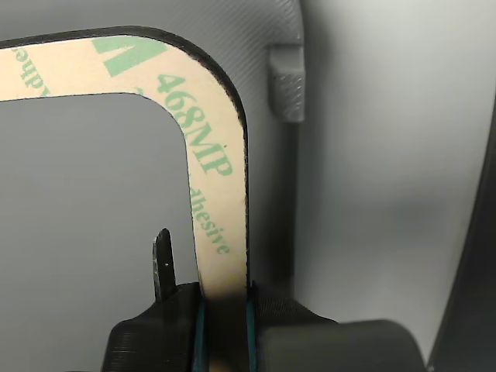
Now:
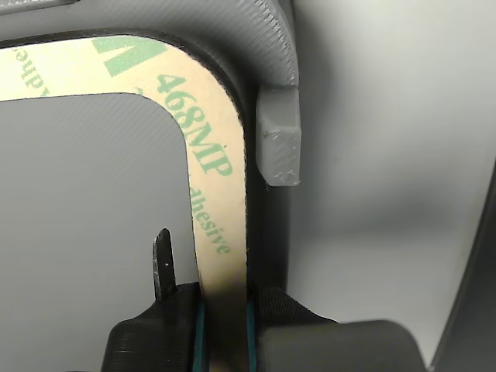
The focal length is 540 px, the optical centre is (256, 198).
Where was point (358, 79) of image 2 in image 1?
[353, 50]
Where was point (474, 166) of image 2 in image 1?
[461, 130]
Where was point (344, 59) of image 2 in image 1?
[340, 32]
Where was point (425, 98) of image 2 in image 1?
[413, 67]
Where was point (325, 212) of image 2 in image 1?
[326, 174]
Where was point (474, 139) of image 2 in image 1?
[460, 105]
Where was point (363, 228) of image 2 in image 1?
[361, 189]
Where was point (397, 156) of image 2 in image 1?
[390, 120]
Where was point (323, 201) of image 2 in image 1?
[323, 164]
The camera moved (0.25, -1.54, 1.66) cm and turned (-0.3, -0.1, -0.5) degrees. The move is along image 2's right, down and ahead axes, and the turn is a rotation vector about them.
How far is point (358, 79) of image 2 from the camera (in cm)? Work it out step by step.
In image 1: (353, 50)
Lens distortion: too large to triangulate
Estimated depth ≈ 16.1 cm
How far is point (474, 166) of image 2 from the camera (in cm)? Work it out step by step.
In image 1: (461, 130)
Lens distortion: too large to triangulate
Estimated depth ≈ 17.6 cm
